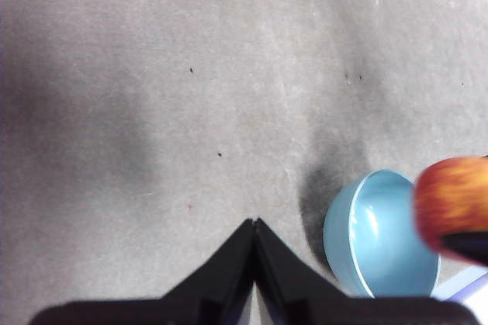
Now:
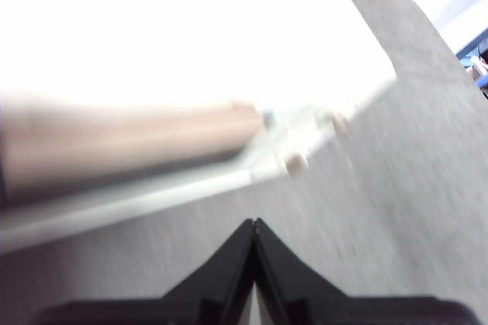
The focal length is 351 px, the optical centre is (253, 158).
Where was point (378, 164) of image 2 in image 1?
[406, 16]
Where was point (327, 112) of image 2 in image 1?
out of view
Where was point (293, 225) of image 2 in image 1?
[309, 33]
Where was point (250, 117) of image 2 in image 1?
out of view
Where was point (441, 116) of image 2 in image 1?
[475, 3]
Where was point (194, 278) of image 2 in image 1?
on the gripper
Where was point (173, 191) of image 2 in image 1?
out of view
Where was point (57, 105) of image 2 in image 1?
out of view
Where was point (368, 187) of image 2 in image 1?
[391, 32]
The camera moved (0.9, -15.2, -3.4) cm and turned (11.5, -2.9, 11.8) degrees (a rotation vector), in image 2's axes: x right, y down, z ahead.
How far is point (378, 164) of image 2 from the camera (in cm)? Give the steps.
In image 1: (406, 16)
Lens distortion: small
With the camera's turn undone = (406, 16) rotated by (-11.5, 2.9, -11.8) degrees = (392, 62)
Disparity in y = 62 − 164 = -102 px
Pixels from centre = 62 − 158 = -96 px
Depth = (focal length × move down − pixels from centre × move ahead) ÷ disparity = (351 × (-15.2) − (-96) × (-3.4)) ÷ (-102) = (-5335.2 − 326.4) ÷ (-102) = -5661.6 ÷ (-102) = 55.5 cm
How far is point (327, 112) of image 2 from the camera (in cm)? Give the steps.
In image 1: out of view, so can't triangulate
Estimated depth ≈ 31.5 cm
